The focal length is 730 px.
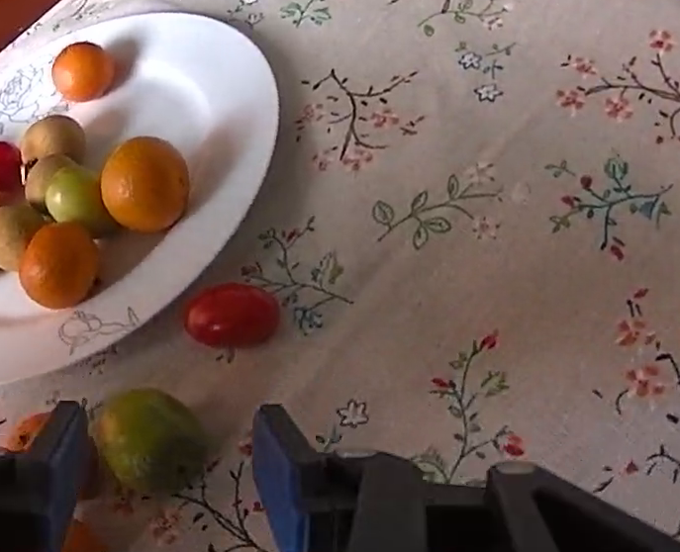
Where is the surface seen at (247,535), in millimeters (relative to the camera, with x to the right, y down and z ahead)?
(-24, 74, 200)

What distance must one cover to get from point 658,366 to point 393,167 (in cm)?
11.3

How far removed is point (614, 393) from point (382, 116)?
0.133 m

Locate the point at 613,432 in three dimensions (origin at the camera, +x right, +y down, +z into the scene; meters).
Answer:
(0.075, 0.042, 0.187)

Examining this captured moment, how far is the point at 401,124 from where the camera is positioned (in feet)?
0.864

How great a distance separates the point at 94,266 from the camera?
9.76 inches

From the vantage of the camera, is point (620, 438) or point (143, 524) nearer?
point (620, 438)

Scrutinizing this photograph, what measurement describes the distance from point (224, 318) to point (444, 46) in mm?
140

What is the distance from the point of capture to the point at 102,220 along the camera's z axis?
0.259 m

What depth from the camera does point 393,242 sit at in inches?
9.50

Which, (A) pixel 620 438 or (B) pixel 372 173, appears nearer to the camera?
(A) pixel 620 438

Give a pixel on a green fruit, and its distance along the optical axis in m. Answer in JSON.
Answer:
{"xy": [149, 438], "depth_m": 0.198}

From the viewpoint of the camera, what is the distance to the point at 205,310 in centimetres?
22.9

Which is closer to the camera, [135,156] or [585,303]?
[585,303]

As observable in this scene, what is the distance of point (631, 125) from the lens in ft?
0.780

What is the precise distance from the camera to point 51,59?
0.345m

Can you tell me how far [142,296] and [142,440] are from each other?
60 millimetres

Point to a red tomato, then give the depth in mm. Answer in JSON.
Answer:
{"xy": [231, 315], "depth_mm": 227}

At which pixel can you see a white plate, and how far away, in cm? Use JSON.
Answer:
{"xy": [234, 97], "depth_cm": 29.0}

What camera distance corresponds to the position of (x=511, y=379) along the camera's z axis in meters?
0.205
